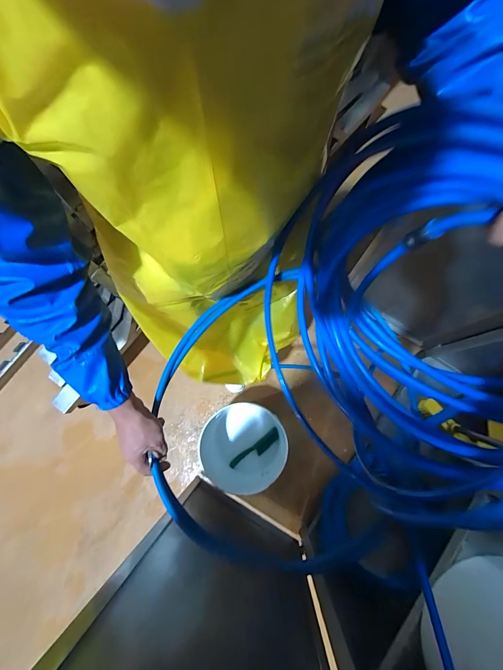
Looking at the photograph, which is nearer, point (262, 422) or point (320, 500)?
point (320, 500)

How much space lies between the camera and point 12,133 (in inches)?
7.93

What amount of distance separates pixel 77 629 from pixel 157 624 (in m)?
0.620

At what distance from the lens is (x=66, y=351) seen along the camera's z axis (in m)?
0.405

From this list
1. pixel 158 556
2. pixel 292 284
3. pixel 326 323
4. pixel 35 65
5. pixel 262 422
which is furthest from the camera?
pixel 262 422

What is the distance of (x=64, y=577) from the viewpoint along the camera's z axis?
1103mm

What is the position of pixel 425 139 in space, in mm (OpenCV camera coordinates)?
(166, -187, 284)

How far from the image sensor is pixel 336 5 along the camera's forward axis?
0.594 ft

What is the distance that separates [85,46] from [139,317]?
1.871 feet

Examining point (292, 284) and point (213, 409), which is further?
point (213, 409)

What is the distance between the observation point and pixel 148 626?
2.742ft

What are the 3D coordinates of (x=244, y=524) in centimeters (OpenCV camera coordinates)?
(-2.7, 73.7, 116.2)

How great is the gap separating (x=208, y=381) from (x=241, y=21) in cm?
81.6

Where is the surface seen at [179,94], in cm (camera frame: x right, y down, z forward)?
(-4.5, -15.0, 18.7)

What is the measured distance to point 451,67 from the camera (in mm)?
284

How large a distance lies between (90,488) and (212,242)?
1.334m

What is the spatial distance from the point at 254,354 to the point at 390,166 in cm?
68.1

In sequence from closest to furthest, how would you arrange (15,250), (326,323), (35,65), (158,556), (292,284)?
(35,65)
(15,250)
(326,323)
(292,284)
(158,556)

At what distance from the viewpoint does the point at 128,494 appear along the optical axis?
4.112 feet

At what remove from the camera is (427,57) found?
303 millimetres

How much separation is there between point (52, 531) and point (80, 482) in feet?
0.594

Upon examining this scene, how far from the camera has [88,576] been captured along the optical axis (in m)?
1.134

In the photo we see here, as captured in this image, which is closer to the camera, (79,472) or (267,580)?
(267,580)
